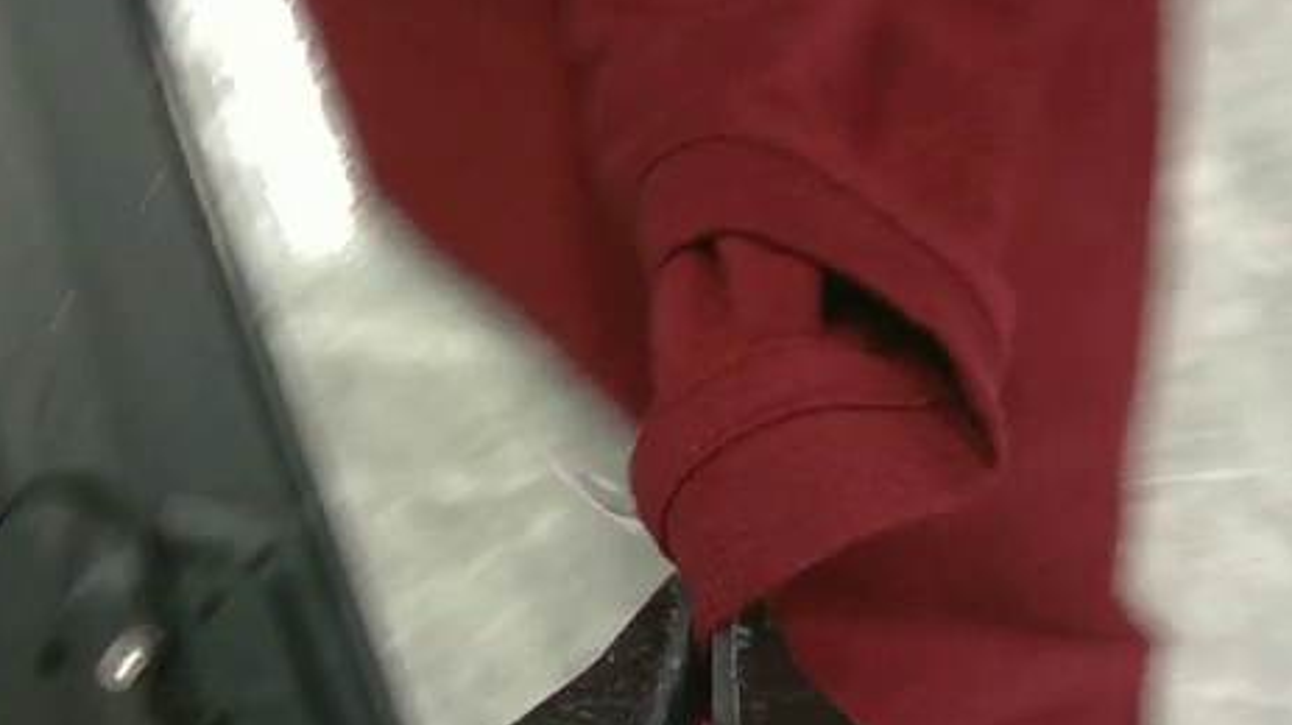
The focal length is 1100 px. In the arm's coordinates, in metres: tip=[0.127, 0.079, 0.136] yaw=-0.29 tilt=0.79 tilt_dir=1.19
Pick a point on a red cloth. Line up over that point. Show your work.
Red cloth: pixel (771, 90)
Where the gripper would land: (684, 485)
Offset right in the picture ≈ 0.016 m
Offset up in the picture ≈ 0.088 m
Picture right, in the arm's axes = (cos(yaw), sin(yaw)) = (cos(-0.29), sin(-0.29)) = (0.958, -0.286)
Picture up, in the arm's axes = (-sin(yaw), cos(yaw)) = (0.286, 0.958)
Move = offset right * picture right + offset up * picture up = 0.016 * (0.958, -0.286) + 0.088 * (0.286, 0.958) = (0.040, 0.080) m
Goal = tip + move = (0.127, 0.079) + (0.040, 0.080) = (0.167, 0.159) m
Length of the move = sqrt(0.040^2 + 0.080^2) = 0.089 m
Lined up already (within 0.02 m)? 0.089 >= 0.02, so no
